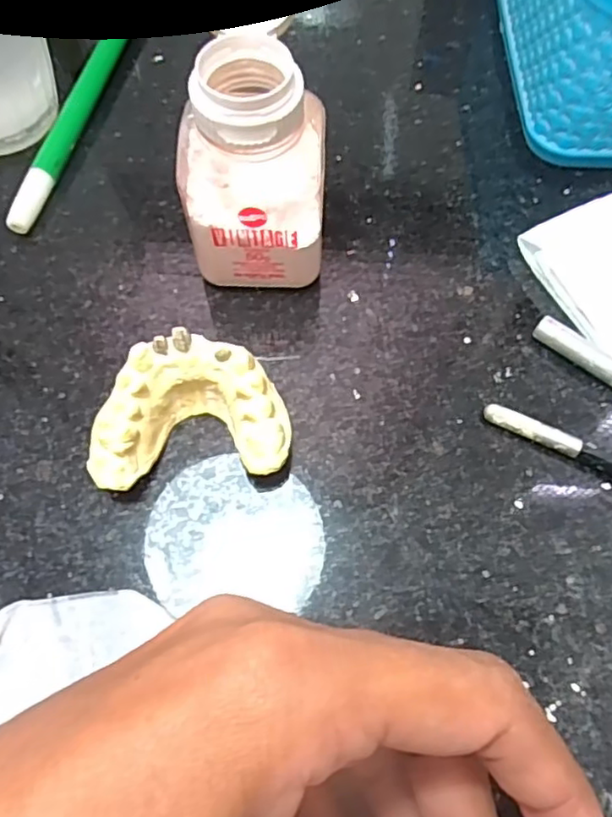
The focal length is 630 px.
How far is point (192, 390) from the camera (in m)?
0.167
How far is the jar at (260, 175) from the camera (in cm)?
18.6
